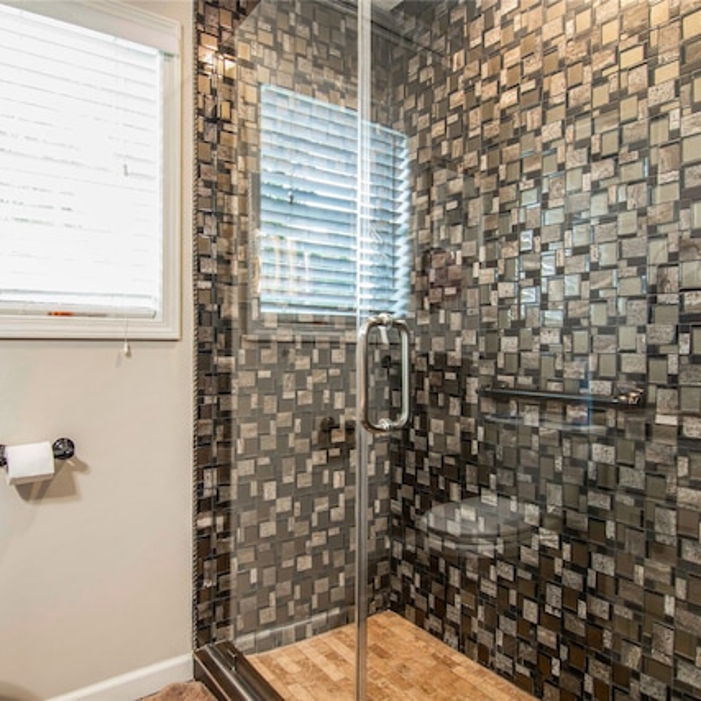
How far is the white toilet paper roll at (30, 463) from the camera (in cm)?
144.7
